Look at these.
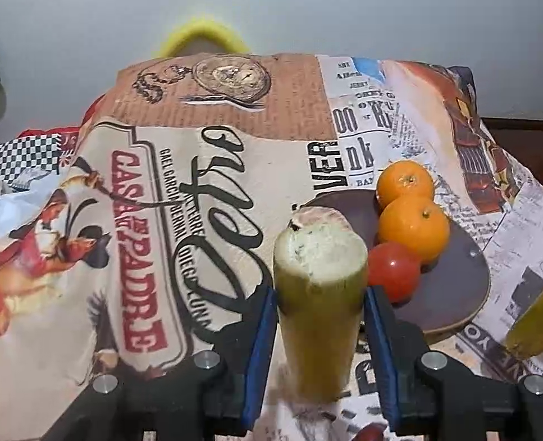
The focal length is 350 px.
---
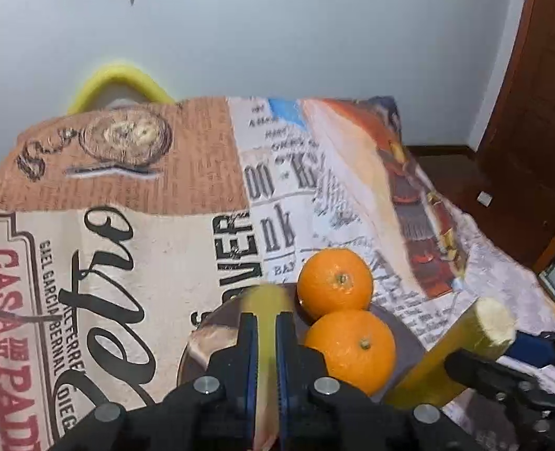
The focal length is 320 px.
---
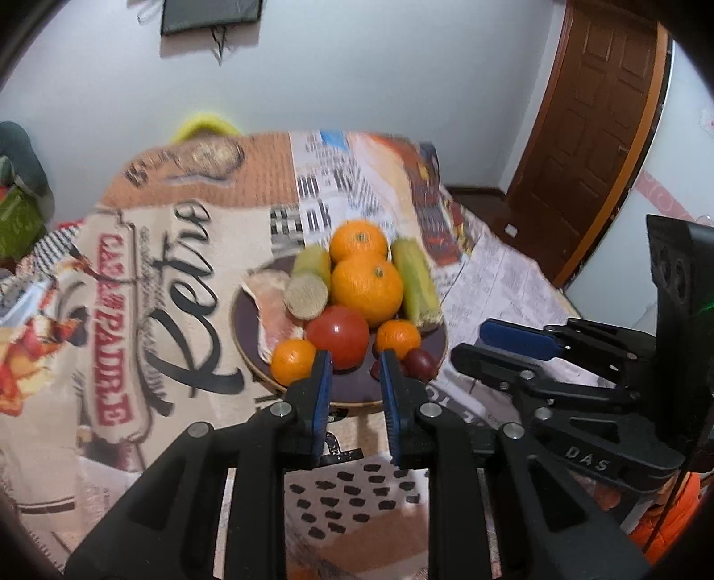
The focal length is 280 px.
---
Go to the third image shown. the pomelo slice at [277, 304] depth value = 21.6 cm
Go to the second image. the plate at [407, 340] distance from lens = 24.1 cm
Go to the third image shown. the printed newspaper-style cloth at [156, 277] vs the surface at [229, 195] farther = the surface at [229, 195]
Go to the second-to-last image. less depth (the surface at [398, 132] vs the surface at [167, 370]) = the surface at [167, 370]
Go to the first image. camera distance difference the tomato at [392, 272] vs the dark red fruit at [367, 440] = 6.4 cm
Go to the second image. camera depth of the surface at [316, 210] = 35.2 cm
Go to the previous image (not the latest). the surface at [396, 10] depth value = 112.1 cm
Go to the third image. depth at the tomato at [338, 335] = 18.7 cm
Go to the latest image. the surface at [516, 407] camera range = 9.7 cm
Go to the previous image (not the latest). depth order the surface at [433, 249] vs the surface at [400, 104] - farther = the surface at [400, 104]
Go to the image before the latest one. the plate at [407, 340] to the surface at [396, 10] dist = 143.4 cm
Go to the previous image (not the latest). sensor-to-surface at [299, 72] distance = 120.2 cm
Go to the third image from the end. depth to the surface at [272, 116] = 47.6 cm
